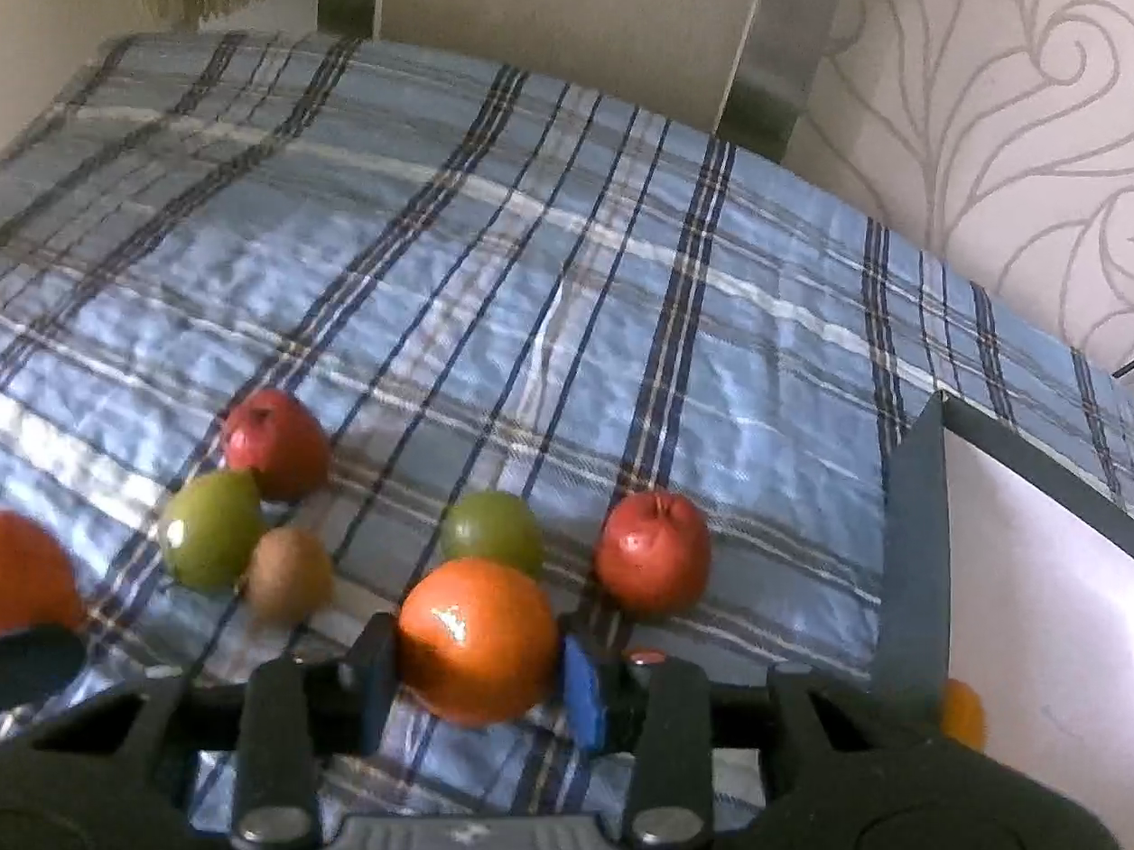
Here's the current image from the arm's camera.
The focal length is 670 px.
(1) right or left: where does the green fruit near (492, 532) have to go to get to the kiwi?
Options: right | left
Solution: left
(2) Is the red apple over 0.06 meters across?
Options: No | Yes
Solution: No
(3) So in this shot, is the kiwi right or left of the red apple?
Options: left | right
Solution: left
